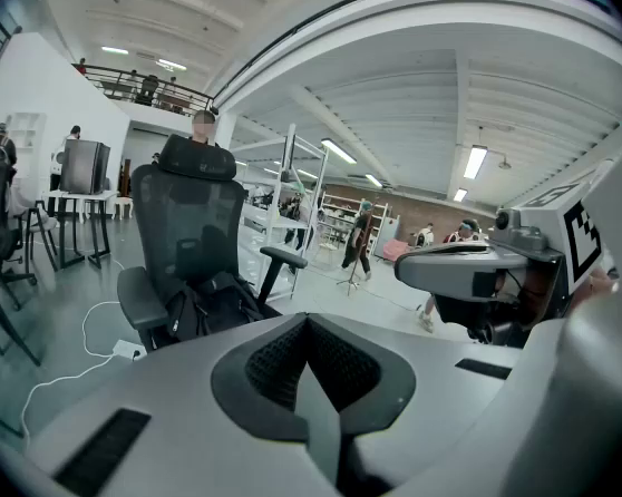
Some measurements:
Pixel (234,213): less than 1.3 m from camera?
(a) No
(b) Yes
b
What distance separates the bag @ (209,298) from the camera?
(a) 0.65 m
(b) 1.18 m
a
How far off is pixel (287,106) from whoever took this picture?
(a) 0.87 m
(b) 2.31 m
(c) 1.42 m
b
